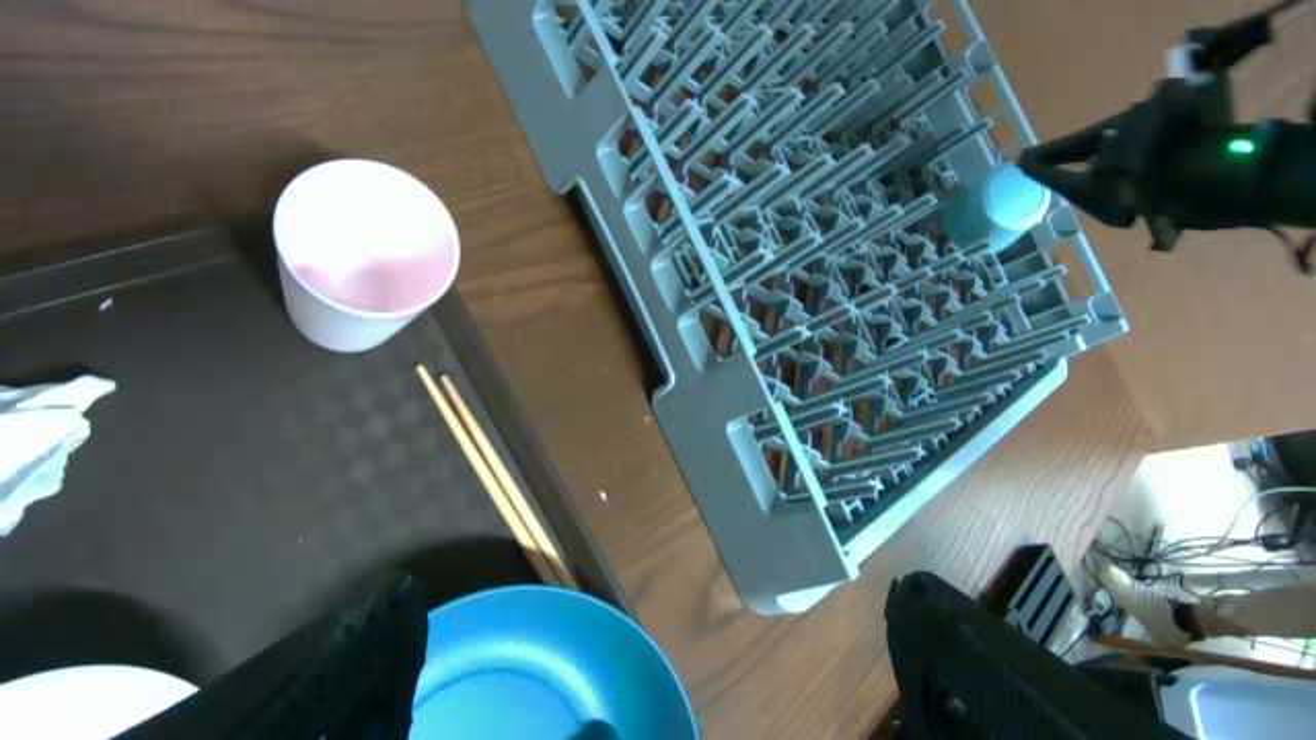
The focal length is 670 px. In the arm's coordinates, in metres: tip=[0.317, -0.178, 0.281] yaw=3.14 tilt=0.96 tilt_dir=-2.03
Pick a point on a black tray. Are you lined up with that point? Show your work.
Black tray: pixel (272, 479)
Going straight down, the gripper lands at: (345, 620)
Offset right in the picture ≈ -0.044 m
Offset up in the picture ≈ 0.063 m
Picture right, in the arm's axes = (cos(yaw), sin(yaw)) = (cos(3.14), sin(3.14)) = (-1.000, 0.002)
Picture up, in the arm's axes = (-sin(yaw), cos(yaw)) = (-0.002, -1.000)
Move = offset right × picture right + offset up × picture up = -0.044 × (-1.000, 0.002) + 0.063 × (-0.002, -1.000) = (0.044, -0.063) m
Goal = tip + move = (0.317, -0.178) + (0.044, -0.063) = (0.361, -0.241) m
Length of the move = √(0.044² + (-0.063)²) = 0.077 m
Lined up (within 0.02 m)? 0.077 ≥ 0.02, so no
